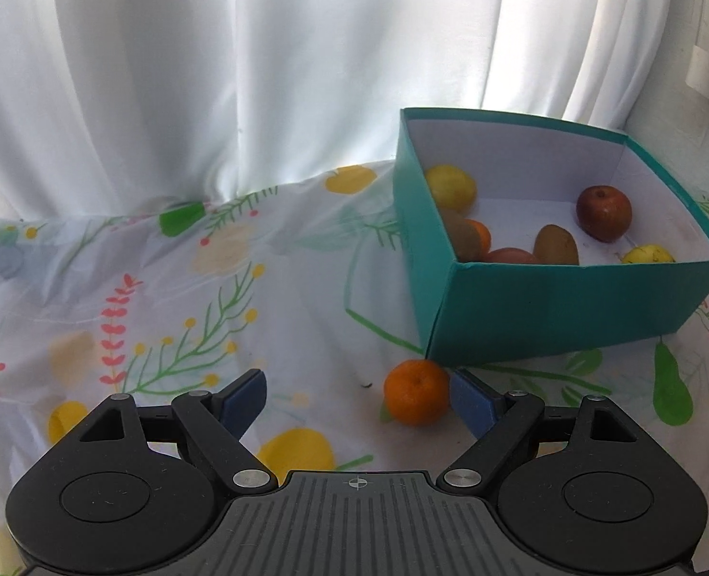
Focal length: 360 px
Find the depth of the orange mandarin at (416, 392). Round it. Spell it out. Twenty-one centimetres
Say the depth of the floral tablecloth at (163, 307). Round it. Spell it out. Twenty-nine centimetres
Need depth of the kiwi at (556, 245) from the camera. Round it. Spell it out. Twenty-eight centimetres
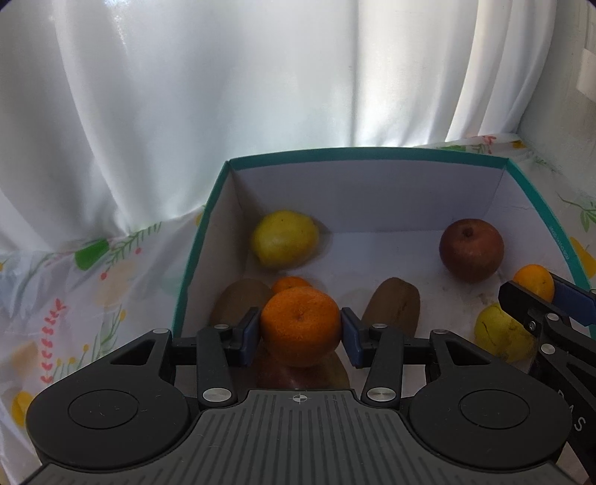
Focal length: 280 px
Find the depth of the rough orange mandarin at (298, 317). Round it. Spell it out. Thirteen centimetres
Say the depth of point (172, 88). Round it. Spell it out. Twenty-two centimetres
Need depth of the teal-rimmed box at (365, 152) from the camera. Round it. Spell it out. Twenty-three centimetres
